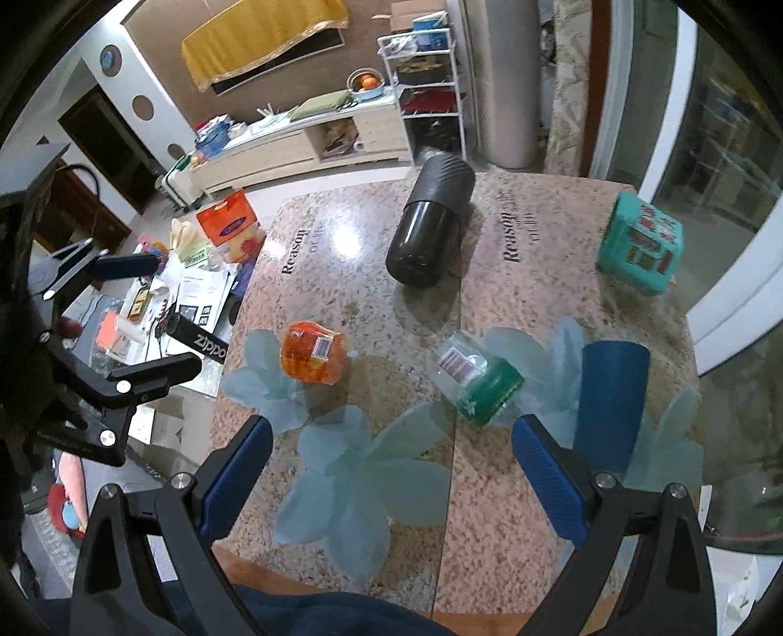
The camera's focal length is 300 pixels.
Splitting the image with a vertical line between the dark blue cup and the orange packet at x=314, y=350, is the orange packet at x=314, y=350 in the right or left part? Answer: left
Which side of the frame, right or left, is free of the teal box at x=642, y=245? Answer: left
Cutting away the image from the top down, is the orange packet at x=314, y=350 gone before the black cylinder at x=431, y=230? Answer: no
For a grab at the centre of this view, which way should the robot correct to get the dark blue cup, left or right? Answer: right
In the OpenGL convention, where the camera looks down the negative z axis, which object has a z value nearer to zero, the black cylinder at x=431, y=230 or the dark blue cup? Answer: the dark blue cup
